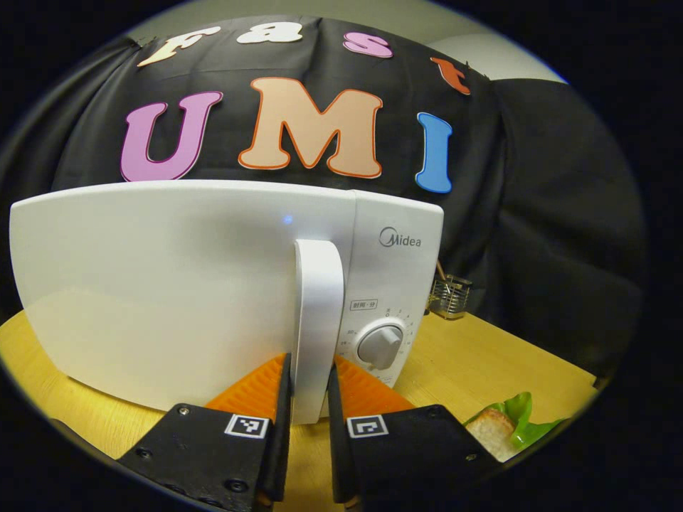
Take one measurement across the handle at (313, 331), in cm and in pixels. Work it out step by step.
True span: about 2.0 cm
Edge pixels: (297, 331), (338, 332)
Apparent span = sqrt((338 - 297)^2 + (332 - 331)^2) = 41 px
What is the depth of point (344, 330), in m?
0.139
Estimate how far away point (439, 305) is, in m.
0.474
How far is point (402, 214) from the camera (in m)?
0.128
